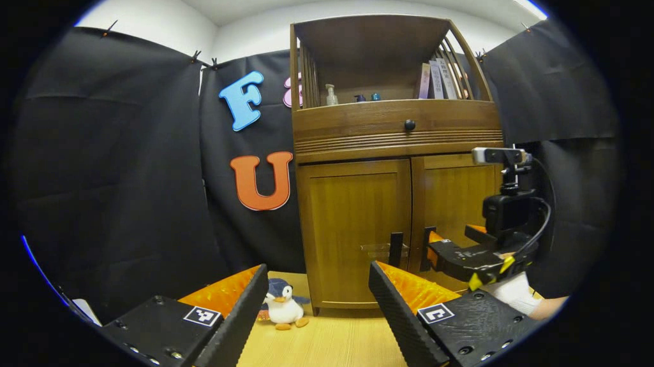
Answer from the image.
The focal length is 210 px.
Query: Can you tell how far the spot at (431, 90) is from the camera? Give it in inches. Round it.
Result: Depth: 22 inches.
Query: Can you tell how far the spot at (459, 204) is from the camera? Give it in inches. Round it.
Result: Depth: 17 inches.
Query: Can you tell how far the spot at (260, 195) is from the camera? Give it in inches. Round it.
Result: Depth: 35 inches.
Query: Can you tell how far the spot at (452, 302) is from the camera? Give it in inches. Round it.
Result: Depth: 3 inches.
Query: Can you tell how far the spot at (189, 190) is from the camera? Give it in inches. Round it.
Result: Depth: 30 inches.
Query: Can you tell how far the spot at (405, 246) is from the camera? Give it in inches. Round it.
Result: Depth: 18 inches.
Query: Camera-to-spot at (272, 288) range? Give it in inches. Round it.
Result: The spot at (272, 288) sits about 19 inches away.
